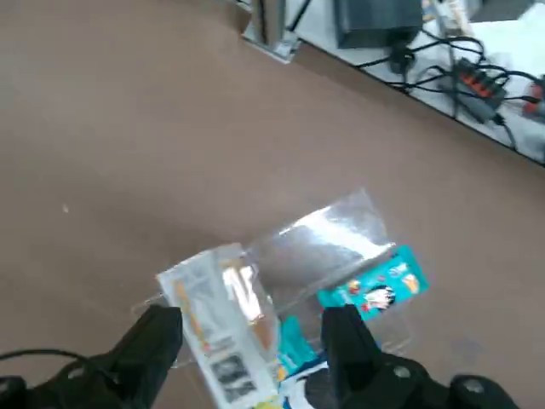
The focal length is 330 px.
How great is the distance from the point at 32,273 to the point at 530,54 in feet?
2.83

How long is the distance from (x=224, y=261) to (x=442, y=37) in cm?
53.3

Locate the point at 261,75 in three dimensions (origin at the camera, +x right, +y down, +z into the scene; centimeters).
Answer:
(-2.3, -21.1, 52.3)

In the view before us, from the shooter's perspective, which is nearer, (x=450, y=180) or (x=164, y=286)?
(x=164, y=286)

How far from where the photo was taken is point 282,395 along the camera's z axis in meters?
0.41

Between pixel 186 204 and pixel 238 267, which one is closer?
pixel 238 267

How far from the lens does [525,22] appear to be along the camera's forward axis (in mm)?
530

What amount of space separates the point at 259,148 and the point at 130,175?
0.675ft

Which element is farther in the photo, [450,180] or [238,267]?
[450,180]

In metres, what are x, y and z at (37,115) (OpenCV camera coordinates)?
(-0.379, -0.148, 0.522)

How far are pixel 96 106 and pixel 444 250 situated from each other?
593mm

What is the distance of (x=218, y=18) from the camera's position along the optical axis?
1.739 feet

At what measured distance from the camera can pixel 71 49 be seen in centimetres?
52.8

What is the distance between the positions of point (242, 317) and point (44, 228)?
461 mm

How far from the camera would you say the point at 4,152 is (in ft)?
1.70

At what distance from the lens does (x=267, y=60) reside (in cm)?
52.5

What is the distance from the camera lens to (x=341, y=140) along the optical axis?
1.694 ft

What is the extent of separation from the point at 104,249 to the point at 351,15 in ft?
1.68

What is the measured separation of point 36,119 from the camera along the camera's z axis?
52.1 centimetres

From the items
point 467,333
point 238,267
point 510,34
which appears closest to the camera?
point 238,267

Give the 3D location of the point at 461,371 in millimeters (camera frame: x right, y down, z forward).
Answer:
(282, 247, 492)

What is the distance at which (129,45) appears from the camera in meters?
0.53

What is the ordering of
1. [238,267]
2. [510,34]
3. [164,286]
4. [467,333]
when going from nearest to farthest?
1. [164,286]
2. [238,267]
3. [467,333]
4. [510,34]
